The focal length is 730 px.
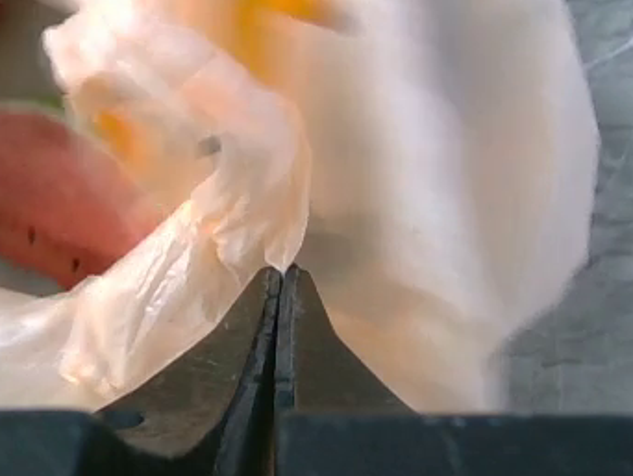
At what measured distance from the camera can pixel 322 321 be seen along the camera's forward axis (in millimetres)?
115

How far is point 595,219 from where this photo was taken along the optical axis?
0.713 feet

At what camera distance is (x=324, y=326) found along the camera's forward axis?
11.2cm

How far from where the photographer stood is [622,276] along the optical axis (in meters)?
0.212

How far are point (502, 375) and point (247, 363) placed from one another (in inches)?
5.44

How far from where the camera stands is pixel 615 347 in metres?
0.209

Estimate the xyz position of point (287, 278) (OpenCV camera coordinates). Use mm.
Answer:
(-5, 8, 139)

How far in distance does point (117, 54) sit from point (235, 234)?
0.044 meters

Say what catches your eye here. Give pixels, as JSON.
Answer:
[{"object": "wedge", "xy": [26, 195]}, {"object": "film", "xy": [204, 206]}]

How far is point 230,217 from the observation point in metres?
0.154

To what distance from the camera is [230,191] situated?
152 mm

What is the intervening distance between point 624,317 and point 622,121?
0.195 ft

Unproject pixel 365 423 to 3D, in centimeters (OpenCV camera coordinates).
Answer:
(0.2, 0.9, 3.6)

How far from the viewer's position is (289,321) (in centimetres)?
11.4
